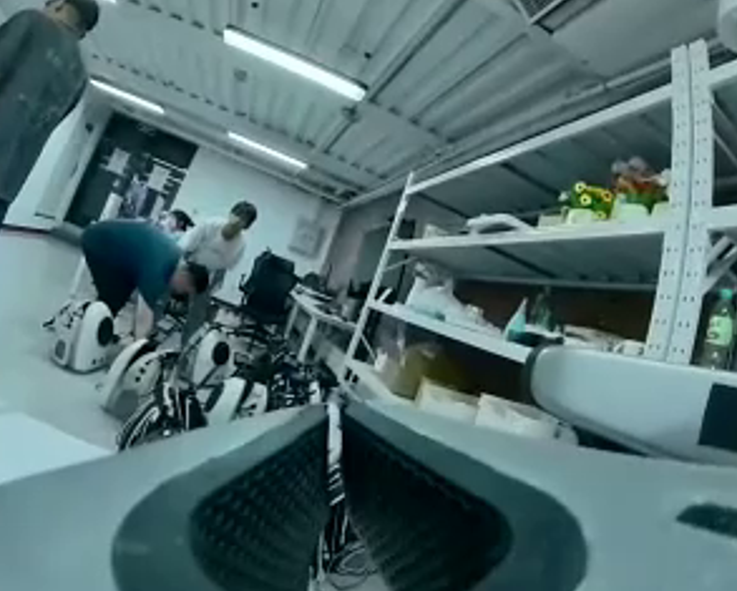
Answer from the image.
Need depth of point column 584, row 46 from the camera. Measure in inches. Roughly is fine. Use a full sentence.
Point column 584, row 46 lies at roughly 63 inches from the camera.
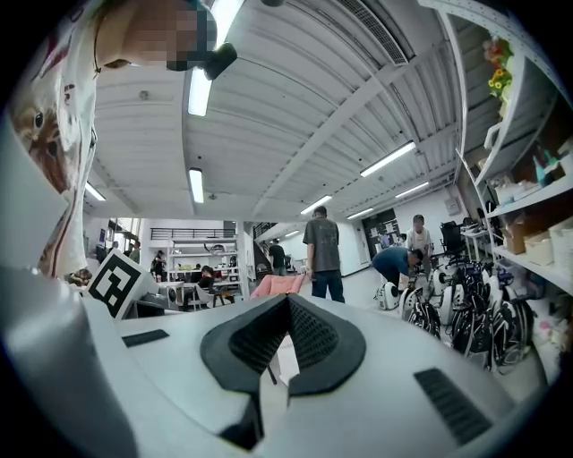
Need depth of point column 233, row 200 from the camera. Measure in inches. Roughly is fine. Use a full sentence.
Point column 233, row 200 lies at roughly 147 inches from the camera.
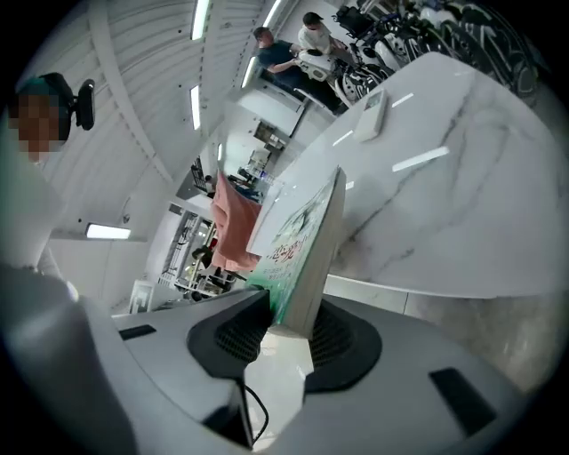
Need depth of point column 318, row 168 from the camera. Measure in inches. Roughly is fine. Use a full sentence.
Point column 318, row 168 lies at roughly 15 inches from the camera.
